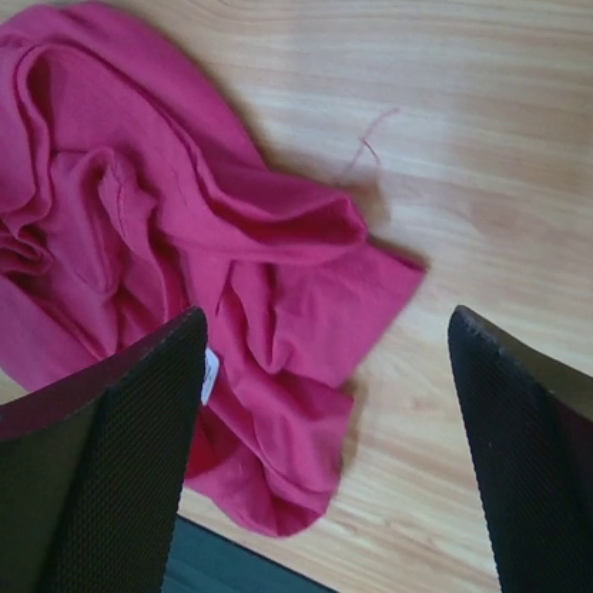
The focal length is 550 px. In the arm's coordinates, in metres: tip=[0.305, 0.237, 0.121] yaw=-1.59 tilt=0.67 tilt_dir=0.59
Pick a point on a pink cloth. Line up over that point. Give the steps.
Pink cloth: pixel (77, 190)
Where the gripper would land: (429, 223)
Error right in the image ≈ -0.156 m
Error up in the image ≈ 0.009 m
Image right, in the arm's axes = (cos(yaw), sin(yaw)) = (cos(-1.59), sin(-1.59)) = (-0.019, -1.000)
Image up, in the arm's axes = (-sin(yaw), cos(yaw)) = (1.000, -0.019)
Move = error right * image right + error up * image up = -0.156 * (-0.019, -1.000) + 0.009 * (1.000, -0.019) = (0.012, 0.156) m
Target = tip + move = (0.305, 0.237) + (0.012, 0.156) = (0.317, 0.393) m
Distance to move = sqrt(0.012^2 + 0.156^2) = 0.156 m
Lined up before moving (within 0.02 m)? 0.156 >= 0.02, so no
